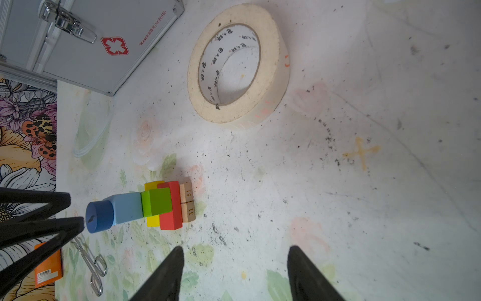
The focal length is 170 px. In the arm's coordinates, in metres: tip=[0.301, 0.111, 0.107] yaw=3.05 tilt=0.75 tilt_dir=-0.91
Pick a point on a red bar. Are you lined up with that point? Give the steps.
Red bar: pixel (171, 221)
Where the gripper would land if lowered vertically: (284, 215)
Offset right in the image ≈ -0.141 m
Offset up in the image ≈ -0.018 m
Image right, in the arm's axes = (cos(yaw), sin(yaw)) = (cos(3.05), sin(3.05)) = (-0.996, 0.091)
Image up, in the arm's axes = (-sin(yaw), cos(yaw)) = (-0.091, -0.996)
Move = offset right × image right + offset up × image up = -0.141 × (-0.996, 0.091) + (-0.018) × (-0.091, -0.996) = (0.142, 0.005) m
Target = tip + move = (0.301, 0.111) + (0.142, 0.005) = (0.443, 0.116) m
Distance to move = √(0.142² + 0.005²) = 0.142 m
Lined up (within 0.02 m)? 0.142 ≥ 0.02, so no
